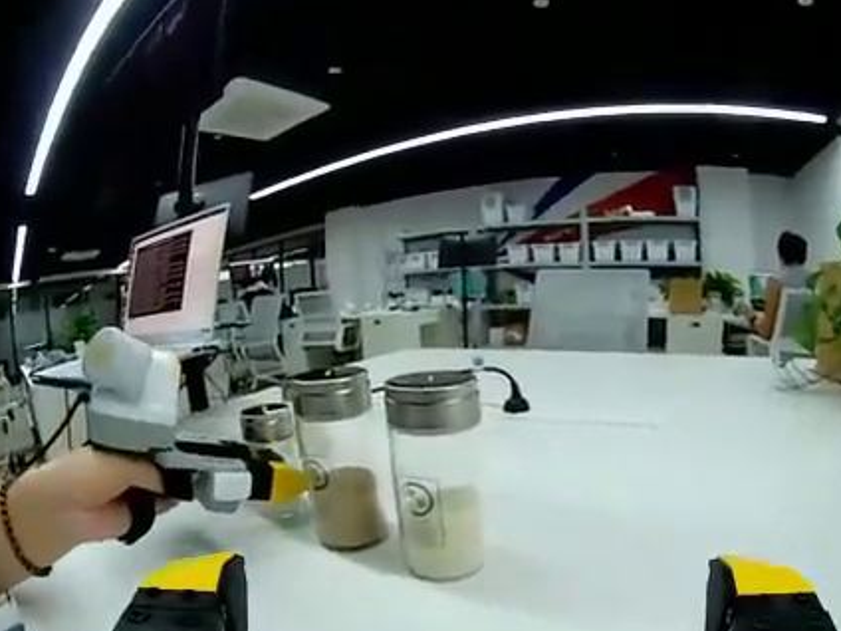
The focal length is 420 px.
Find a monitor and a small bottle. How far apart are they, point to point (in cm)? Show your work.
Monitor: pixel (173, 280), depth ≈ 61.4 cm
Small bottle: pixel (433, 405), depth ≈ 21.7 cm
Gap across the image ≈ 57.7 cm
Depth gap = 61.4 - 21.7 = 39.7 cm
Total distance = sqrt(gap across the image^2 + depth gap^2) = sqrt(57.7^2 + 39.7^2) = 70.0 cm
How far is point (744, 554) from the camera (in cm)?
22.3
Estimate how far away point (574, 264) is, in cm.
496.1
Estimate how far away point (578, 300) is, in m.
1.552
